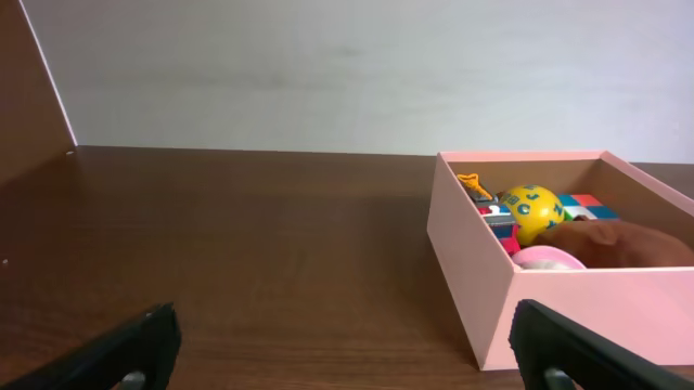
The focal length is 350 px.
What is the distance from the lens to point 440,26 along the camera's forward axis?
52.5 cm

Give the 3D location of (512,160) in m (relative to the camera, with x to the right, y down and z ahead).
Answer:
(0.176, -0.038, 0.378)

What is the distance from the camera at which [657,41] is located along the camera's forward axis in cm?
51.3

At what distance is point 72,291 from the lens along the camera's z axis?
338 mm

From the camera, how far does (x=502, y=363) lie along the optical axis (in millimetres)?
263

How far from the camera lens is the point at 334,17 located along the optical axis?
0.53 meters

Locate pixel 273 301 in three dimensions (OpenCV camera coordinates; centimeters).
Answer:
(-7.1, 9.9, 32.9)

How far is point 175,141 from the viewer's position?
0.65 meters

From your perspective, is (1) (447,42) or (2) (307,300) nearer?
(2) (307,300)

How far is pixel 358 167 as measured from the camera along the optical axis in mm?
583

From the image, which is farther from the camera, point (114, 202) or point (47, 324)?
point (114, 202)

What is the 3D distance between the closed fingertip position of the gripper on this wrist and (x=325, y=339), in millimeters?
216

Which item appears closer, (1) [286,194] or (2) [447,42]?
(1) [286,194]

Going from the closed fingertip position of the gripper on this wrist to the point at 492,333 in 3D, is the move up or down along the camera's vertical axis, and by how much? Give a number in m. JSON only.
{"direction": "down", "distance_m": 0.064}

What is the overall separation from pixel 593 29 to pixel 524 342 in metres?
0.60

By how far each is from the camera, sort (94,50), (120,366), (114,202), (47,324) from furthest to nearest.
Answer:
(94,50)
(114,202)
(47,324)
(120,366)

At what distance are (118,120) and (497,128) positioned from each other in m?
0.68

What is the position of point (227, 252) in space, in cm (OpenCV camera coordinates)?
(-13.6, 6.4, 39.1)

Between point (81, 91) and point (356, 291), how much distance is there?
626 millimetres

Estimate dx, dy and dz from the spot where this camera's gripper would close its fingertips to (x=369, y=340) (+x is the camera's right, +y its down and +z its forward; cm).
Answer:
(1.7, 8.7, 19.6)

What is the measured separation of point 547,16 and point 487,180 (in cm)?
30.3

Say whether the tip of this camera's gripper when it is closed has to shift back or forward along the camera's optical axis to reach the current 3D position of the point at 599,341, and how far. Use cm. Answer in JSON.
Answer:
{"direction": "back", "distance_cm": 2.7}

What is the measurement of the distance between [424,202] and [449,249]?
0.491 feet

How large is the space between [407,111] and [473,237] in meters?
0.36

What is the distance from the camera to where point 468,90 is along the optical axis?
1.863 feet

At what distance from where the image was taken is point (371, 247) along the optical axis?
0.40 metres

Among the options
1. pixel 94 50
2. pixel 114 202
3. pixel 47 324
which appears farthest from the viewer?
pixel 94 50
